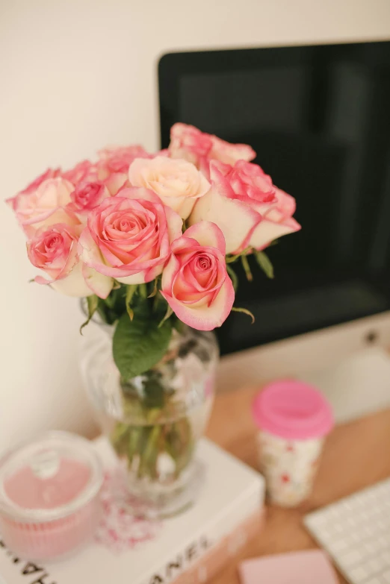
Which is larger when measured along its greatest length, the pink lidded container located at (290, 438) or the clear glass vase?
That would be the clear glass vase.
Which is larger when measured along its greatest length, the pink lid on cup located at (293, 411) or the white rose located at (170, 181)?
That would be the pink lid on cup.
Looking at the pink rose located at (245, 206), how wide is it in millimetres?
72 millimetres, roughly.
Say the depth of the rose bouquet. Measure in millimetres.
579 millimetres or so.
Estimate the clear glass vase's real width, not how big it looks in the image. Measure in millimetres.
Probably around 110 millimetres.
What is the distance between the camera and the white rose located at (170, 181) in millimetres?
The white rose located at (170, 181) sits about 614 millimetres away.
